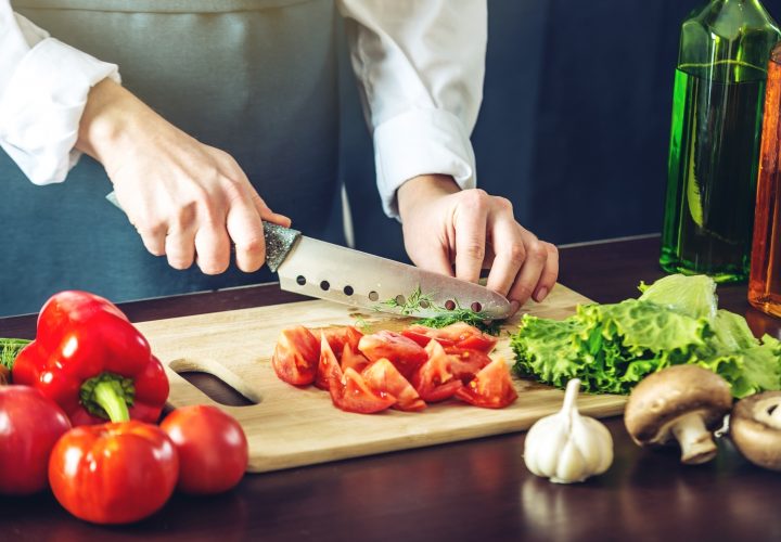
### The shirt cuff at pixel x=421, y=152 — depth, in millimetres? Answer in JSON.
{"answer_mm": 1481}

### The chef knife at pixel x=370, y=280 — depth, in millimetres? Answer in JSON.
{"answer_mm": 1320}

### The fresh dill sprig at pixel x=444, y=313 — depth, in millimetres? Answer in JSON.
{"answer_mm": 1314}

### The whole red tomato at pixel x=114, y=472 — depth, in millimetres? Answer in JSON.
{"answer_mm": 999}

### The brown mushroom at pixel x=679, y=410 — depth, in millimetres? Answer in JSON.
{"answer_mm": 1064}

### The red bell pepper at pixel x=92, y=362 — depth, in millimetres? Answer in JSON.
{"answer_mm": 1094}

